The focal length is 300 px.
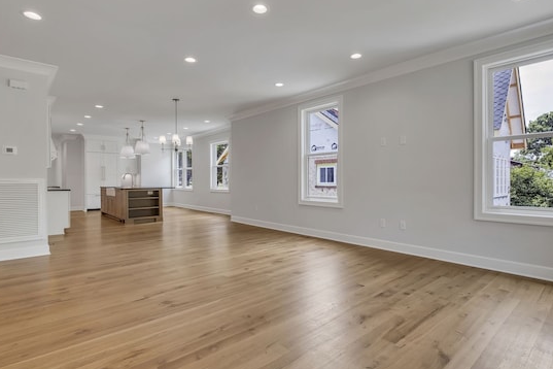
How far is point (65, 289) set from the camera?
3056mm

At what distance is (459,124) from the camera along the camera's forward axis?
377cm

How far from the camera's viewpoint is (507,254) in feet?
11.3

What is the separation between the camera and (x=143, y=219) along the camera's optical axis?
7731 mm

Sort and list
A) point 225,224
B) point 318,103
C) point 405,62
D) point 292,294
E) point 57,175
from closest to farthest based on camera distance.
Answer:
point 292,294 < point 405,62 < point 318,103 < point 225,224 < point 57,175

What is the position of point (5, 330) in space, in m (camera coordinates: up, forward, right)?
(-1.03, 2.24, -1.92)

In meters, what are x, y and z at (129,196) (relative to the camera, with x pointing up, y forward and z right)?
(-0.28, 7.52, -3.60)

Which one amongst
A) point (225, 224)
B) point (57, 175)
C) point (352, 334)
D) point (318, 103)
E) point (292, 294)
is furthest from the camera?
point (57, 175)

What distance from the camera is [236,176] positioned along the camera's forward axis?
7643 mm

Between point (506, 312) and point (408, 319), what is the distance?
33.5 inches

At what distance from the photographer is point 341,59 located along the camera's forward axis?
13.3 ft

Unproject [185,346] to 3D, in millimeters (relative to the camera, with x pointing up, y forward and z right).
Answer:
(-1040, 2002, -581)

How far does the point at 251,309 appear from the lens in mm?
2550

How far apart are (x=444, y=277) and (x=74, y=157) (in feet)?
39.4

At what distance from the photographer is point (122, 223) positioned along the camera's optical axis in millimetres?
7614

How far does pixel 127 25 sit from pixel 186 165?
28.9 feet

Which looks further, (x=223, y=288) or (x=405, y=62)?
(x=405, y=62)

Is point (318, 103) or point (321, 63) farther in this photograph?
point (318, 103)

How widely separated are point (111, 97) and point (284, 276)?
494 centimetres

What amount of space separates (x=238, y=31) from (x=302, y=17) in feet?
2.39

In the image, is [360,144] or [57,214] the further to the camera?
[57,214]

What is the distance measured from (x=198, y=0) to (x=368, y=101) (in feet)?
9.90

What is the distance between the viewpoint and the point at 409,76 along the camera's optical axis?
4.24 metres
